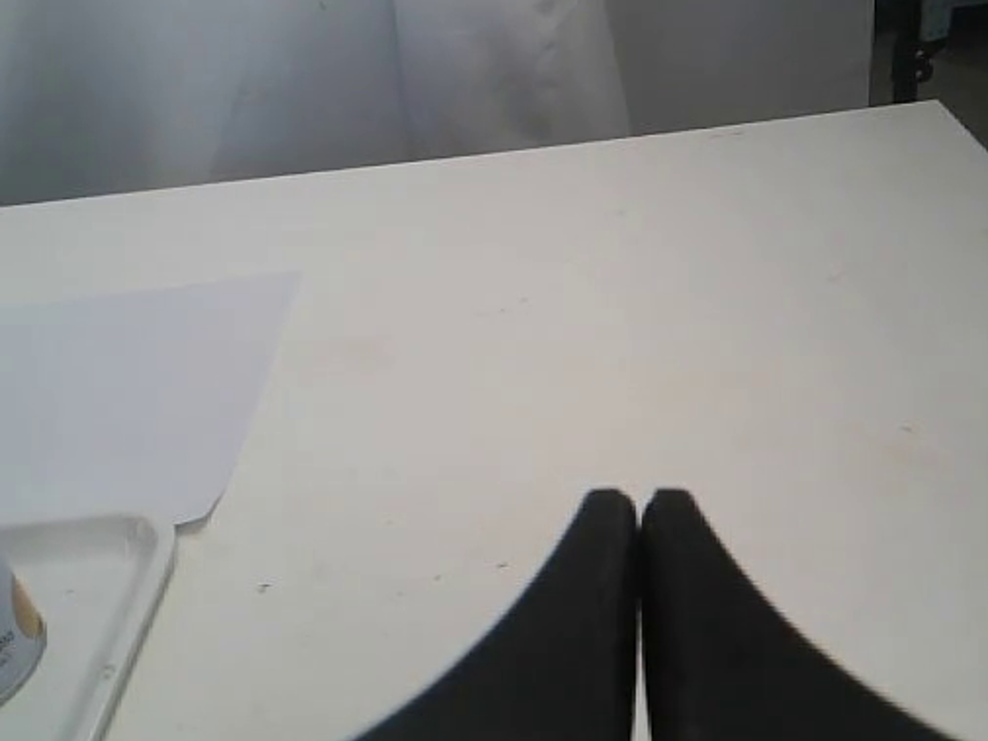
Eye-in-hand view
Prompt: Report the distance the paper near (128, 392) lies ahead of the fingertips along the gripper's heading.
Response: approximately 337 mm

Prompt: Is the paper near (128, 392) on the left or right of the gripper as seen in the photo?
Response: left

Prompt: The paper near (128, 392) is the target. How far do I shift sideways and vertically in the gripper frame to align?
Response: left 238 mm and down 111 mm

